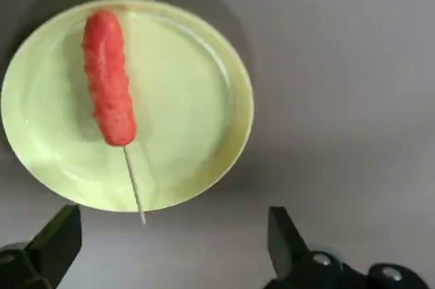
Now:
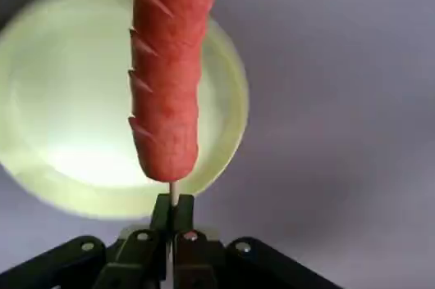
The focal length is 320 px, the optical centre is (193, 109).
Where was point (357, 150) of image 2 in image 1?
[354, 154]
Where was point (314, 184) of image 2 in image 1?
[313, 185]
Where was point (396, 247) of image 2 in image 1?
[392, 243]
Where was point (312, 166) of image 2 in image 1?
[310, 169]
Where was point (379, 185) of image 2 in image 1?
[375, 186]
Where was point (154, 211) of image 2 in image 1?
on the gripper
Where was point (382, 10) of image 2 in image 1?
[378, 25]
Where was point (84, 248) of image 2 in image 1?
on the gripper
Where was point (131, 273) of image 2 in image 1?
on the gripper
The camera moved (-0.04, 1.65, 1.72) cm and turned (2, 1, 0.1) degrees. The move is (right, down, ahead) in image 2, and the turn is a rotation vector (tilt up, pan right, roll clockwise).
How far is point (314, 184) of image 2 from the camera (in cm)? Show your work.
In image 1: (313, 185)
Lens distortion: small
Without the rotation = (313, 185) rotated by (-2, -1, -0.1) degrees = (308, 196)
Disparity in y = 196 − 184 = 12 px
Pixels from centre = 196 − 109 = 87 px
Depth = (focal length × move down − pixels from centre × move ahead) / disparity = (320 × 1.65 − 87 × 1.72) / 12 = (528 − 149.64) / 12 = 378.36 / 12 = 31.5 cm
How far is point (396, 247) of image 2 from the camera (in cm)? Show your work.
In image 1: (392, 243)
Lens distortion: small
Without the rotation = (392, 243) rotated by (-2, -1, -0.1) degrees = (388, 254)
Disparity in x = 388 − 396 = -8 px, too small to triangulate
Depth by eye ≈ 38.1 cm
